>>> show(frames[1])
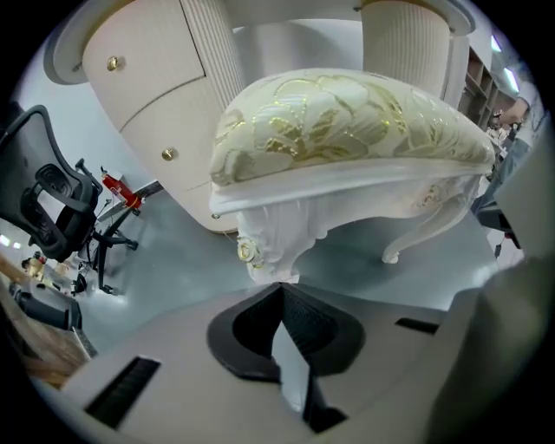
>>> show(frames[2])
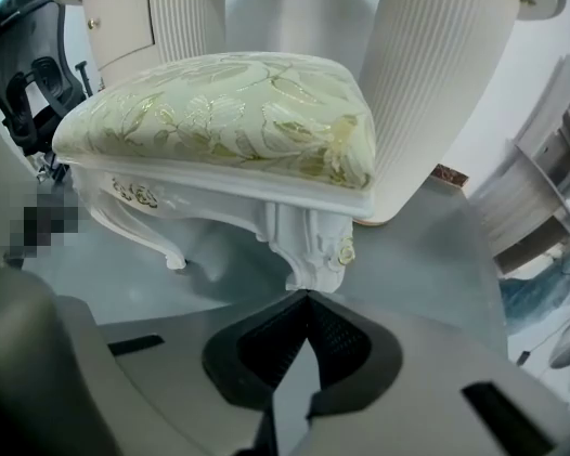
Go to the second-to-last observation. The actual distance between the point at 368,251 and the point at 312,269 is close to 20.5 cm.
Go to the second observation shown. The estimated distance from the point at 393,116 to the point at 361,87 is 7.3 cm.
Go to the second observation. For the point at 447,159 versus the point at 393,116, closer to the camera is the point at 393,116.
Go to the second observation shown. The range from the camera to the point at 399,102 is 15.3 cm.
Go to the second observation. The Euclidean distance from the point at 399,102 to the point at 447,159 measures 77.2 cm.
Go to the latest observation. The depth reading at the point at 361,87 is 18.4 cm.
